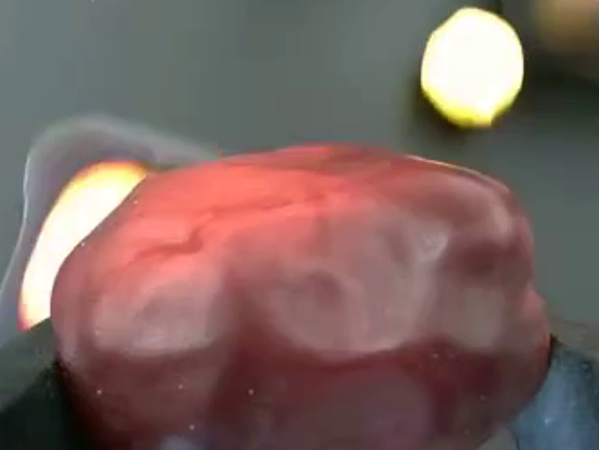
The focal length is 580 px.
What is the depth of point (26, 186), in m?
0.295
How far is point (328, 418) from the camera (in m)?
0.070
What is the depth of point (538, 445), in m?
0.087
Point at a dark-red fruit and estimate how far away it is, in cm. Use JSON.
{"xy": [290, 335], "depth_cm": 6.6}
